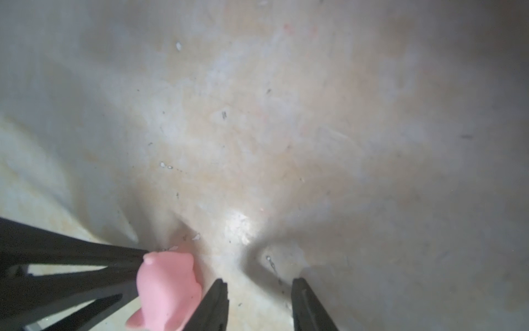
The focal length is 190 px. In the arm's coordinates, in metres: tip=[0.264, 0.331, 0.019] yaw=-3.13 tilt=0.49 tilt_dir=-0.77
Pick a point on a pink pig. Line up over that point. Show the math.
Pink pig: at (169, 290)
Spot straight below the gripper: (273, 274)
Gap right in the picture ~ -0.050 m
Gap up in the picture ~ -0.007 m
Picture right, in the arm's axes = (cos(yaw), sin(yaw)) = (cos(-3.13), sin(-3.13)) = (-1.000, -0.012)
Picture up, in the arm's axes = (-sin(yaw), cos(yaw)) = (0.012, -1.000)
Move = gap right * picture right + gap up * picture up = -0.050 * (-1.000, -0.012) + (-0.007) * (0.012, -1.000) = (0.050, 0.008) m
New position = tip + move = (0.264, 0.331) + (0.050, 0.008) = (0.314, 0.339) m
Distance to move = sqrt(0.050**2 + 0.008**2) = 0.051 m
Lined up before moving (within 0.02 m)? 0.051 >= 0.02, so no
